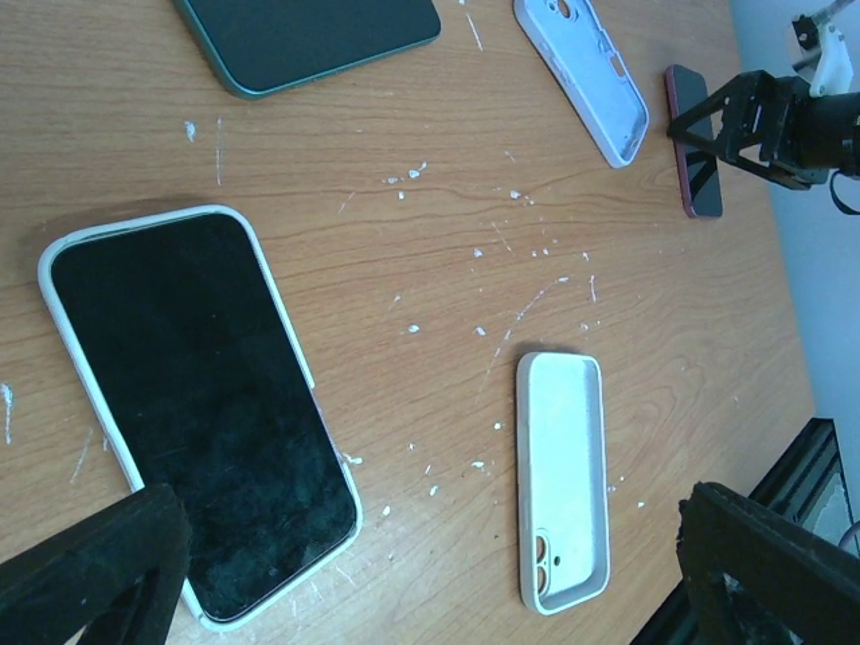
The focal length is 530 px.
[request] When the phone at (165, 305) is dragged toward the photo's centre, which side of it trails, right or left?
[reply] left
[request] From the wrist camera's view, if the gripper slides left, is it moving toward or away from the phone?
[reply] toward
